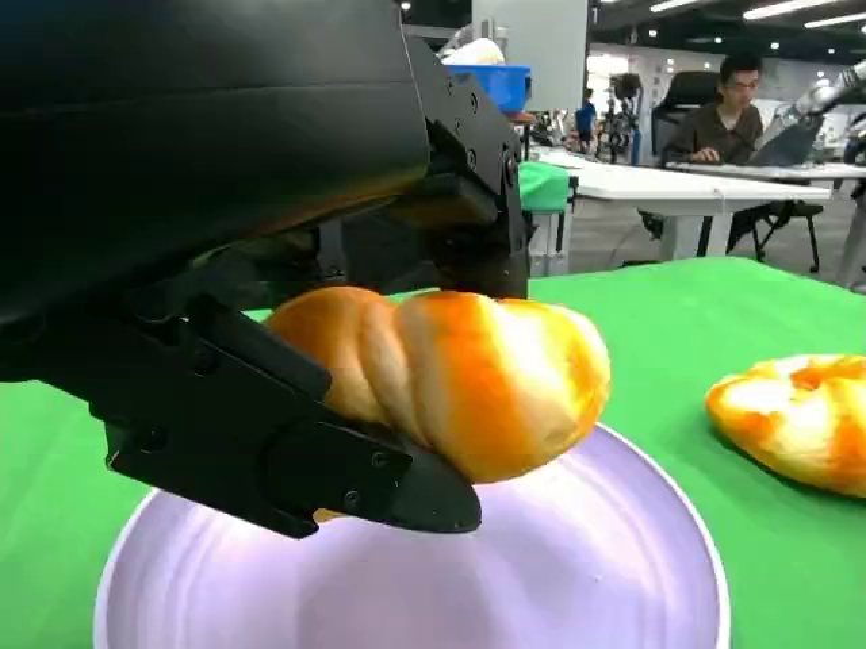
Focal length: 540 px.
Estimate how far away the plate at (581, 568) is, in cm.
17.6
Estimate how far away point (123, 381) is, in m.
0.07
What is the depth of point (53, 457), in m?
0.26
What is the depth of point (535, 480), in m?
0.24
